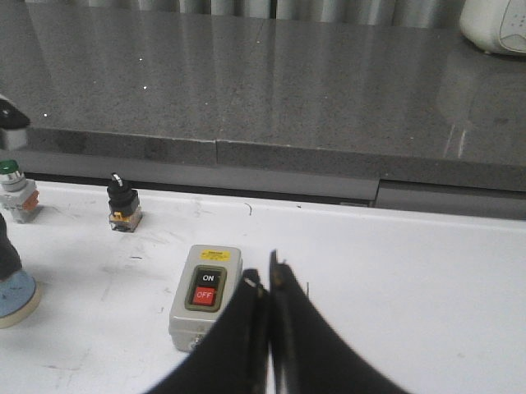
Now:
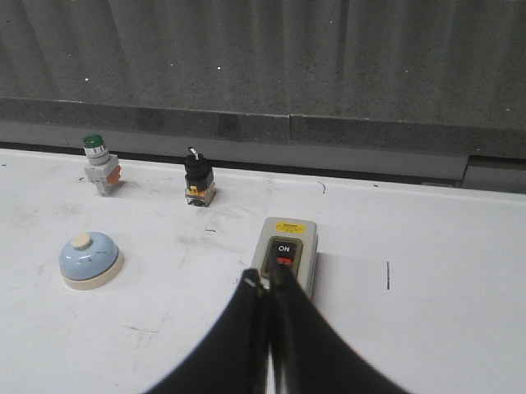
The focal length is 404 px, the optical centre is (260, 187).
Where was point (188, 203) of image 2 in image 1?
[112, 228]
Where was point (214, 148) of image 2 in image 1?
[139, 170]
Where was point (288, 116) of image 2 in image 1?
[214, 142]
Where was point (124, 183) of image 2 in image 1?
[42, 208]
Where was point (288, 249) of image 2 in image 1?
[212, 278]
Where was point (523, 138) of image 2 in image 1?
[424, 164]
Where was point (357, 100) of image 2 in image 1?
[280, 126]
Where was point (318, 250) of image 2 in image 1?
hidden
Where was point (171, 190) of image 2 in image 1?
[94, 215]
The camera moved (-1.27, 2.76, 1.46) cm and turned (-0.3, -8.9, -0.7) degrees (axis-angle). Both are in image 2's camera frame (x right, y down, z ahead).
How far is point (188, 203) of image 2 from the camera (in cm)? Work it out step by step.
Same point in image 1: (112, 228)
Lens distortion: small
With the camera's turn undone = (112, 228) rotated by (0.3, 8.9, 0.7) degrees = (179, 223)
Disparity in y = 223 - 203 = 20 px
Pixels from centre = 223 - 187 = 36 px
Depth = (focal length × move down - pixels from centre × move ahead) / disparity = (404 × 2.76 - 36 × 1.46) / 20 = (1115.04 - 52.56) / 20 = 1062.48 / 20 = 53.1 cm
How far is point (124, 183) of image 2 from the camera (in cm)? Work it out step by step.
Same point in image 1: (42, 208)
Lens distortion: small
With the camera's turn undone = (42, 208) rotated by (0.3, 8.9, 0.7) degrees = (117, 202)
Disparity in y = 202 - 183 = 19 px
Pixels from centre = 202 - 187 = 15 px
Depth = (focal length × move down - pixels from centre × move ahead) / disparity = (404 × 2.76 - 15 × 1.46) / 19 = (1115.04 - 21.9) / 19 = 1093.14 / 19 = 57.5 cm
